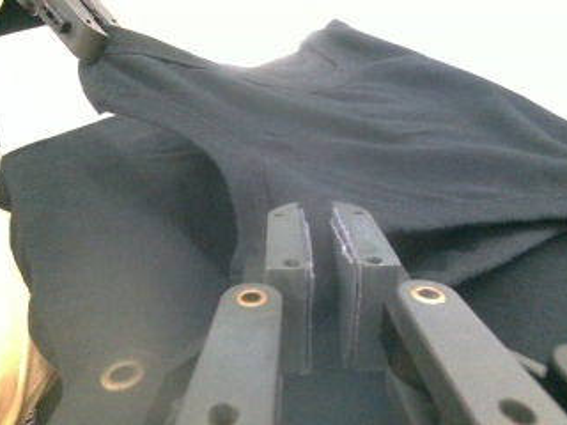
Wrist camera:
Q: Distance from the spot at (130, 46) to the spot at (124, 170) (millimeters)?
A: 83
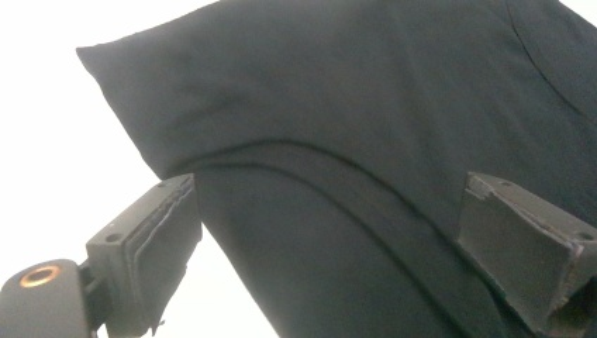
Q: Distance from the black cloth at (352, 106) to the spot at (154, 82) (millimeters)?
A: 119
